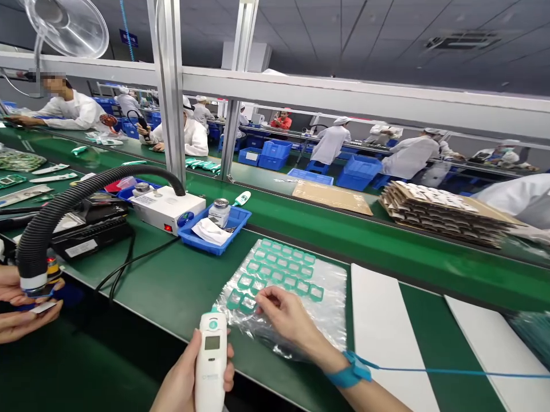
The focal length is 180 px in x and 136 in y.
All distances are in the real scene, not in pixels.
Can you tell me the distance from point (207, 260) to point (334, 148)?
3.493 meters

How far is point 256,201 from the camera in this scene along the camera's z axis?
0.741m

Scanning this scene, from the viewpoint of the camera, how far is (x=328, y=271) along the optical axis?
1.570 ft

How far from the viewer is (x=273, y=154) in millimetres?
3154

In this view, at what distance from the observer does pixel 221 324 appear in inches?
11.16

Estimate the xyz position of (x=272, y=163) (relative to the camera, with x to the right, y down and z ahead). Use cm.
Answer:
(-6.0, -105.0, 335.3)

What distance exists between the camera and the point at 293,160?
4.251 meters

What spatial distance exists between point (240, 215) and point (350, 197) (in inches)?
27.11

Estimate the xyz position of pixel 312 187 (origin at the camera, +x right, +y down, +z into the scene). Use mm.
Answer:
(197, -135, 1035)

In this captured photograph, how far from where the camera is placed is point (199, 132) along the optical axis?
1.199 m

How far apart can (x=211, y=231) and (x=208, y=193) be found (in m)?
0.643

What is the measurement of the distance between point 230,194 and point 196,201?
0.452 meters

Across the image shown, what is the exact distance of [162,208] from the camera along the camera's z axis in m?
0.428

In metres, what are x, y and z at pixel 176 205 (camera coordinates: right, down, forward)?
(-0.268, -0.002, 0.449)

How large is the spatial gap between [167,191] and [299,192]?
60.7 cm

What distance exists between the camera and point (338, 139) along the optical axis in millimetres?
3297

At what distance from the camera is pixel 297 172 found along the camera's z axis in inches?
75.94
